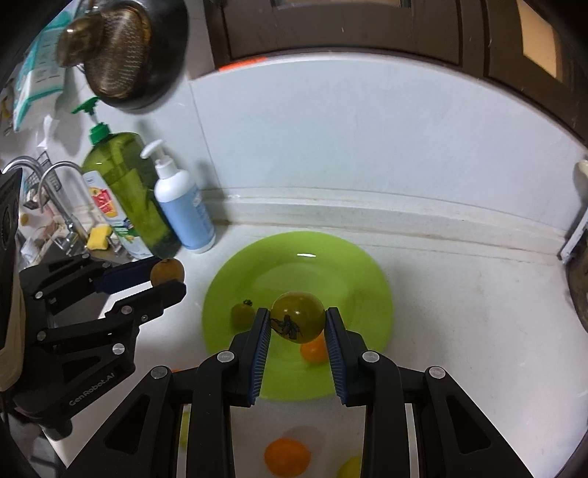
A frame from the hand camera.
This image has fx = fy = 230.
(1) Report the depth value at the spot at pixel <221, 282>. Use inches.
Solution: Around 10.9 inches.
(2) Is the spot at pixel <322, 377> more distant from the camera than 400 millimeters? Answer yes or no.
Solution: No.
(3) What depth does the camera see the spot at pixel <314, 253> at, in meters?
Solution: Around 0.302 meters.
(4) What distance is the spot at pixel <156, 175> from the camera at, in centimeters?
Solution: Around 27.9 centimeters.
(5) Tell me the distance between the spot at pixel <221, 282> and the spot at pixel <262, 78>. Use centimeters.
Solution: Around 26.0 centimeters.
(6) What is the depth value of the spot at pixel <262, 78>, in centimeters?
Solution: Around 20.9 centimeters.
